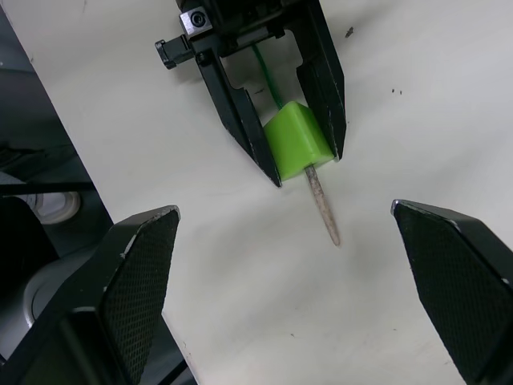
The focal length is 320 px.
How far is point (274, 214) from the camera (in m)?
0.160
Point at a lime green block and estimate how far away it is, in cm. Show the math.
Location: (298, 144)
Opposite edges: (281, 109), (307, 166)
Apparent size = √((307 - 281)² + (166 - 109)²) = 63 px
Physical size ≈ 3.0 cm
Depth = focal length · physical size / apparent size = 320 · 3.0 / 63 = 15.2 cm
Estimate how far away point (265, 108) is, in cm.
17.2
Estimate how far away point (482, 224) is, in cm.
7.3
